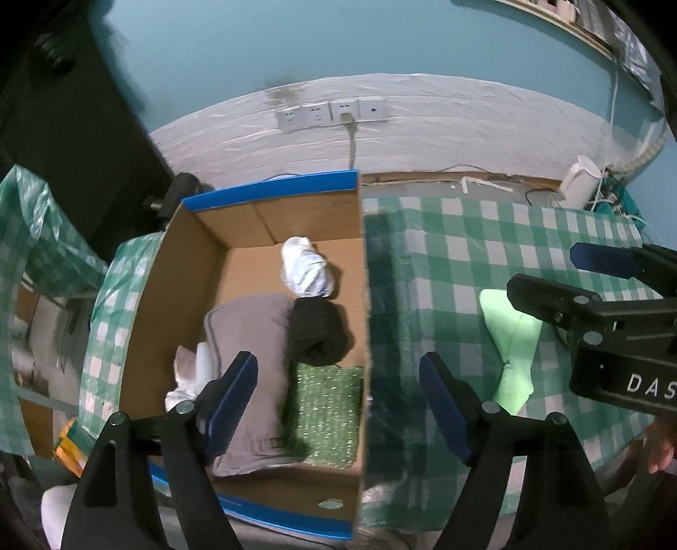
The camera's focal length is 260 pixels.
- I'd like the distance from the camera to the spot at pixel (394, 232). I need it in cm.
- It's roughly 32.3 cm from the lens.
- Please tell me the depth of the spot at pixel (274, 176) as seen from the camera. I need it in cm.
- That's 91.3 cm.
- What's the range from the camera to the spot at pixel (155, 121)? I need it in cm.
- Close to 62.1 cm.
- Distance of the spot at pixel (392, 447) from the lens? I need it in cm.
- The depth is 21.5 cm.
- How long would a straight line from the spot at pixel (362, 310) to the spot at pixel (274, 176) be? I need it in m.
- That's roughly 0.807 m.
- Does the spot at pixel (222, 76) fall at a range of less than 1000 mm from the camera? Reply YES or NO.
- YES
